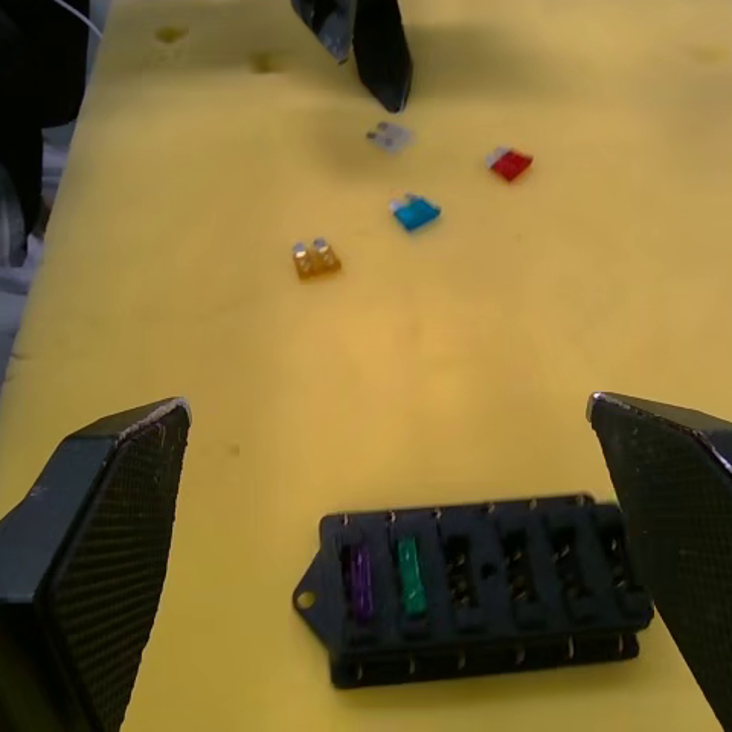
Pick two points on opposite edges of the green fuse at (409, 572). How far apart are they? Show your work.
True size: about 2.2 cm
Edge pixels: (405, 537), (416, 617)
Apparent size = sqrt((416 - 405)^2 + (617 - 537)^2) = 81 px
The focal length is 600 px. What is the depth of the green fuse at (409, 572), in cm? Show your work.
Distance = focal length * true size / apparent size = 600 * 2.2 / 81 = 16.3 cm
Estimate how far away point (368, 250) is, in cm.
26.5
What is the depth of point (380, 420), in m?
0.23
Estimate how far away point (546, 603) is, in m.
0.17
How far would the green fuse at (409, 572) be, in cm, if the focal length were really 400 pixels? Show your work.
Distance = focal length * true size / apparent size = 400 * 2.2 / 81 = 10.9 cm
